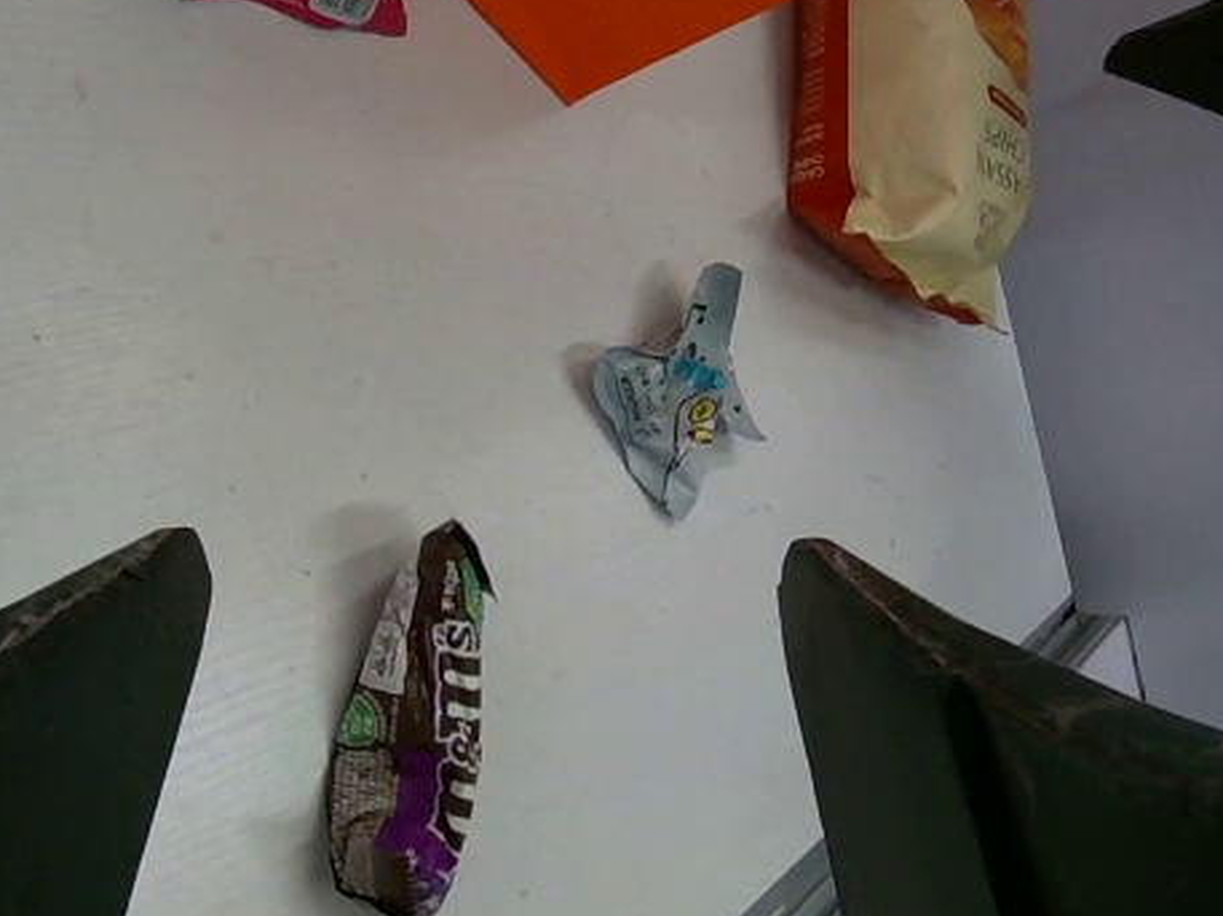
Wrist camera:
The purple packet — how wide is it in reality? I need it in centimeters. Roughly is fine.
=> Around 4 cm across.
Can u tell how long the purple packet is
I need it in centimeters. Roughly is fine.
=> About 11 cm, I think.
From this vantage point, how far off is the purple packet? I need it in centimeters. Roughly is fine.
=> Approximately 31 cm.
